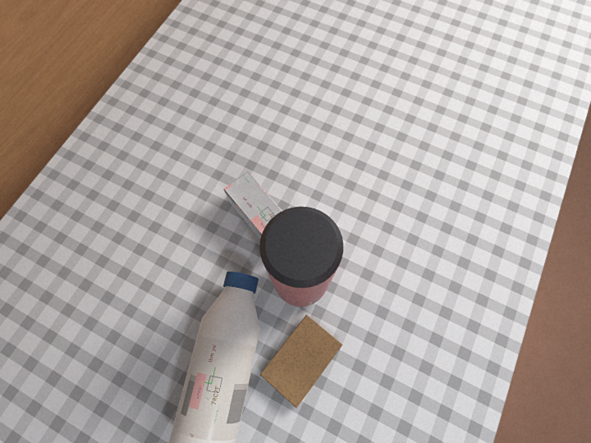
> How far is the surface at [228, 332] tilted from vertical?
80 deg
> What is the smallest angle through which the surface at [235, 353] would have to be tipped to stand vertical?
59 deg
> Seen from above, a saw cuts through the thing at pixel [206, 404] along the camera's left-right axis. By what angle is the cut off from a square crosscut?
13 deg
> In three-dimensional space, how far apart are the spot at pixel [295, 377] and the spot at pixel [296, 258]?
14.4 centimeters
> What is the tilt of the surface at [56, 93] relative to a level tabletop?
90 deg
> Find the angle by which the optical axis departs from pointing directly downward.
19 deg
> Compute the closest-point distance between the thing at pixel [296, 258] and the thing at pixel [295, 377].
0.8 centimeters
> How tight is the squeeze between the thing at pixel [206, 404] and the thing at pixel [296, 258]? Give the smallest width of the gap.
1.2 centimeters
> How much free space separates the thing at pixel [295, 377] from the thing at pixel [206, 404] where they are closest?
0.9 centimeters
